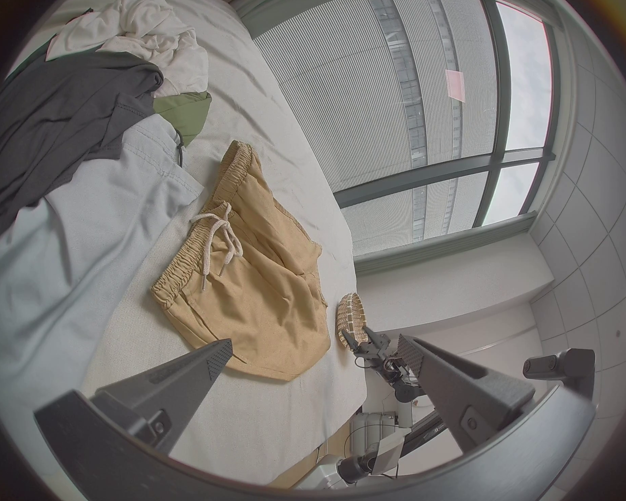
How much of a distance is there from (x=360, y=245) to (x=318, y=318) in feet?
5.260

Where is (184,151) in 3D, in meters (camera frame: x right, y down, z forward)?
(-0.189, -0.146, 0.201)

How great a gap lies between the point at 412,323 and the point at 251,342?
1.948 metres

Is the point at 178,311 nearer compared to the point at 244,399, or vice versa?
the point at 178,311

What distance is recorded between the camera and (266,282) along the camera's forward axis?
0.321 meters

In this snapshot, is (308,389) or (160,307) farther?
(308,389)

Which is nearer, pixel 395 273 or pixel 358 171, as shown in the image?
pixel 358 171

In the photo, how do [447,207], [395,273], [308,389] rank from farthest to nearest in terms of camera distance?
[395,273]
[447,207]
[308,389]

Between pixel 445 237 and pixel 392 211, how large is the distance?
0.772m

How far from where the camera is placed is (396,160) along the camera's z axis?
4.130ft

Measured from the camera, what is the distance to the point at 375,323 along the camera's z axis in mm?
1823

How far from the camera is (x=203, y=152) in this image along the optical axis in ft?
0.814

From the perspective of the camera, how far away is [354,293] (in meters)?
0.778

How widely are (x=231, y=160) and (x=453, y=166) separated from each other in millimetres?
1717

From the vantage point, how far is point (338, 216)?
50.92 inches

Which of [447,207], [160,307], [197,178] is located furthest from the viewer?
[447,207]

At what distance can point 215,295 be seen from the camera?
0.215m

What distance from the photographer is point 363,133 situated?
3.626 ft

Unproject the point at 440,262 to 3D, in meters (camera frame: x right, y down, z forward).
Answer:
(1.567, 0.139, 1.866)

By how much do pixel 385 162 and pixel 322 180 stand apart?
0.613 m

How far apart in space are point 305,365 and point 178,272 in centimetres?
34.7

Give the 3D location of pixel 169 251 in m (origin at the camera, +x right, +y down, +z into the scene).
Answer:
(-0.175, 0.001, 0.177)

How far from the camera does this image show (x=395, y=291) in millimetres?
1922
